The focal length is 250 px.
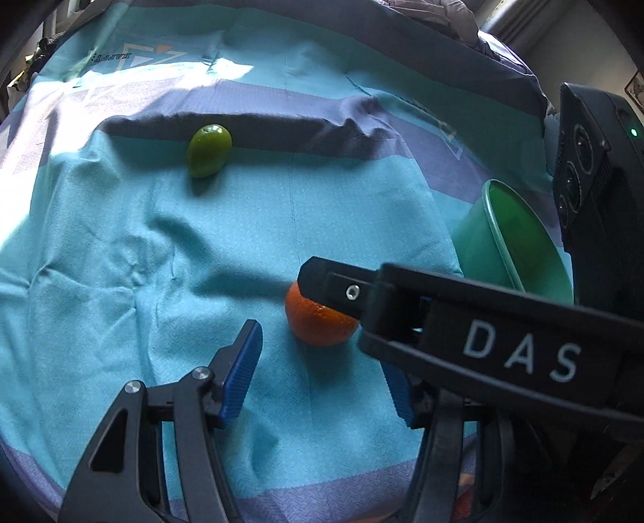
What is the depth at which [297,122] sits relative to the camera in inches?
7.61

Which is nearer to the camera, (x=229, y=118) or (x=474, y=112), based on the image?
(x=229, y=118)

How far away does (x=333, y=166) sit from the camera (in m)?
0.214

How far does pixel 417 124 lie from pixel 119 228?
44.4 centimetres

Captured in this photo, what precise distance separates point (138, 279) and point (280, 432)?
4.79 inches

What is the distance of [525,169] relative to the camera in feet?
1.533

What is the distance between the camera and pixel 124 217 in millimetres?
128

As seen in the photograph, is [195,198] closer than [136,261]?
No

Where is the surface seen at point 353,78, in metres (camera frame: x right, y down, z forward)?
(0.058, -0.349, 0.367)

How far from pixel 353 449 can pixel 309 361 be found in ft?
0.198

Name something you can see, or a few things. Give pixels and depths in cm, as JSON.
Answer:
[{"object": "green fruit", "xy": [209, 151], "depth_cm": 15.2}, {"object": "green bowl", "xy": [475, 249], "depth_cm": 16.6}, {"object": "cloth", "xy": [120, 261], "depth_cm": 11.6}]

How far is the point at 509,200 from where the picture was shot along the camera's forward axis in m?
0.221

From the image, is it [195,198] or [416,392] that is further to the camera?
[195,198]

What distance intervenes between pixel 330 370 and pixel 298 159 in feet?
0.564

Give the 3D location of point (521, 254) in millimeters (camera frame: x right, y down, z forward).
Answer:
(264, -12, 248)

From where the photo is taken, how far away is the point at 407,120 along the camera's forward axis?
1.150 ft

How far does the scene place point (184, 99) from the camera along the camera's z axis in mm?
168

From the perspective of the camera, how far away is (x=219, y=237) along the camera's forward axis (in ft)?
0.481
